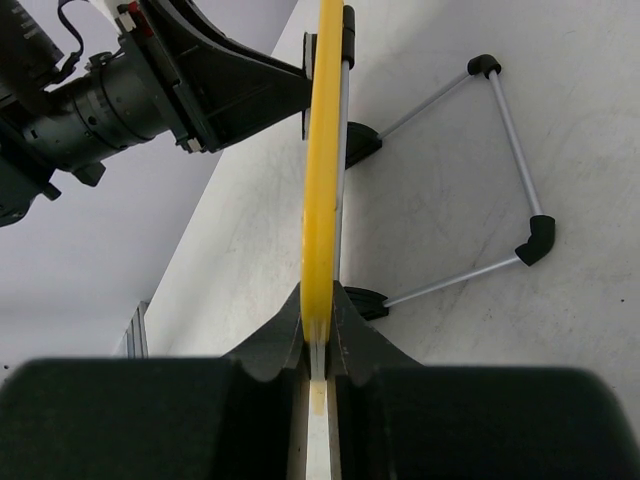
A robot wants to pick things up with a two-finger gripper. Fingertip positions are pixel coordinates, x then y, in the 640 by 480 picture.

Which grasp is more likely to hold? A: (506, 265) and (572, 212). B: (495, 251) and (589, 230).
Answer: A

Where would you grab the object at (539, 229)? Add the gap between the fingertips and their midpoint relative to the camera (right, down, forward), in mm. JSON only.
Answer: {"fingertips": [[509, 277], [569, 204]], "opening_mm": 46, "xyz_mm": [111, -2, 198]}

